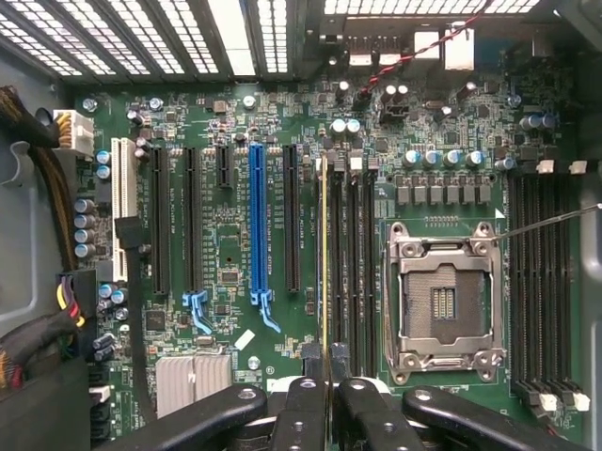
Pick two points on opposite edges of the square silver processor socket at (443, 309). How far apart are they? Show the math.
Real size ≈ 8.4 cm
Endpoints: (442, 238), (445, 370)
Size in the image = √((445 - 442)² + (370 - 238)²) = 132 px
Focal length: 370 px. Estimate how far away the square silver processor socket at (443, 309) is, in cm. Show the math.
Distance from the camera = focal length · real size / size in the image = 370 · 8.4 / 132 = 23.5 cm
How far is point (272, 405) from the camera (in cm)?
10.2
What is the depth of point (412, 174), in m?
0.238
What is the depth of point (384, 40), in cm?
22.1
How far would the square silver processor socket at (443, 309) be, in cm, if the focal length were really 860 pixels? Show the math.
Distance from the camera = focal length · real size / size in the image = 860 · 8.4 / 132 = 54.7 cm
